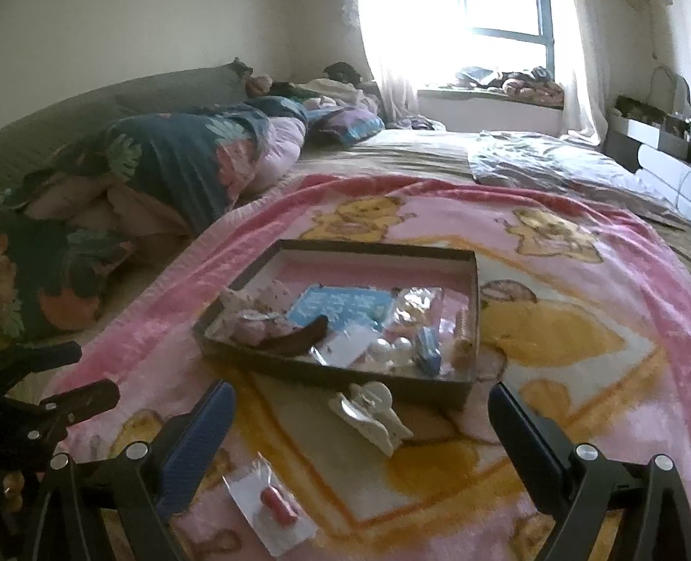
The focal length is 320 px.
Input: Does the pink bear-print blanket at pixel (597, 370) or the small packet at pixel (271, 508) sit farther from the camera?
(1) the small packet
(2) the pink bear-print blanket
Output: 2
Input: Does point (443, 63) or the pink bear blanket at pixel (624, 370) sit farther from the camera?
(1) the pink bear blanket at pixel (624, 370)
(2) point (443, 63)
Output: 2
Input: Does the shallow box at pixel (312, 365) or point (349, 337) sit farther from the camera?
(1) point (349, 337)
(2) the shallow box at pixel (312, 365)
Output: 1
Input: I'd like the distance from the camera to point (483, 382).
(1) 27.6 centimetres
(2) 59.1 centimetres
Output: 1
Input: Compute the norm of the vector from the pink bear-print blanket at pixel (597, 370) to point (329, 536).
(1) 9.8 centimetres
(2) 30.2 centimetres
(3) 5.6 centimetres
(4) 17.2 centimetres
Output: 2
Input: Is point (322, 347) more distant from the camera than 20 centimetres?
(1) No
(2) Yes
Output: 2
